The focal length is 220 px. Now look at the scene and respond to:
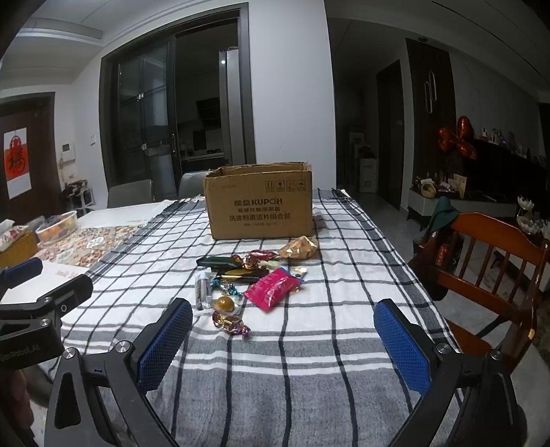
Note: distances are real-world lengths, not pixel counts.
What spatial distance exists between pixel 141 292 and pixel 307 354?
299 mm

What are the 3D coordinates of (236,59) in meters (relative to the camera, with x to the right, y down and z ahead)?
(-0.331, -1.356, 1.457)

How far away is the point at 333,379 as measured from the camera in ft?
0.589

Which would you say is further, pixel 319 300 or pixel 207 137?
pixel 207 137

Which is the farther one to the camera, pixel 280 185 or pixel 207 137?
pixel 207 137

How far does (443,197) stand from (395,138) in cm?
270.9

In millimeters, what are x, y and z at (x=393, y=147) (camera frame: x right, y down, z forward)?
(1680, -1119, 2744)

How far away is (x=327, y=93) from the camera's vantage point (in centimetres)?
137.7

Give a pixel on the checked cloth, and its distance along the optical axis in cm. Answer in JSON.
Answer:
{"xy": [316, 364], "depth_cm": 20.1}

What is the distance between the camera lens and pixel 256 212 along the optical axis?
0.476 m

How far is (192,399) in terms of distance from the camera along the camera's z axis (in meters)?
0.161

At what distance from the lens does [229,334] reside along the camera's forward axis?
0.248 m

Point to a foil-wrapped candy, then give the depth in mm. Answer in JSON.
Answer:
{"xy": [231, 324], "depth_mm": 247}

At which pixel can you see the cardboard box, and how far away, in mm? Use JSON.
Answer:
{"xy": [260, 205], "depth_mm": 469}

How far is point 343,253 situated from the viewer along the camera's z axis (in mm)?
415

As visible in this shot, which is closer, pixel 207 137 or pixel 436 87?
pixel 436 87

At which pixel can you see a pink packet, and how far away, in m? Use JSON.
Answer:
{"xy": [273, 288], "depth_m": 0.301}

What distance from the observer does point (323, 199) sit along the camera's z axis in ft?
2.521

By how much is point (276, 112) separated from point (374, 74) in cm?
277.6

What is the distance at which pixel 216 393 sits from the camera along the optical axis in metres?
0.170

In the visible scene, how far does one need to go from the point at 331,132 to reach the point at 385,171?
2.087 metres
